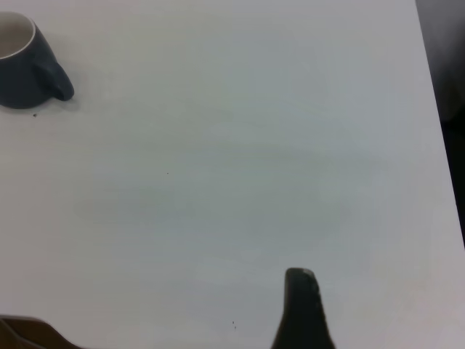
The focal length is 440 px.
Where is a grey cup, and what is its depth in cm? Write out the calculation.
Location: (25, 61)
Opposite edges: (37, 25), (37, 106)
Size in pixels = 106 - 25 = 81 px
Actual size: about 9.7 cm
Distance from the camera = focal length * actual size / size in pixels = 440 * 9.7 / 81 = 52.7 cm
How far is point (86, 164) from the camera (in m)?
0.520
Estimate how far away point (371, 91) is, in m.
0.585
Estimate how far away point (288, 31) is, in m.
0.630
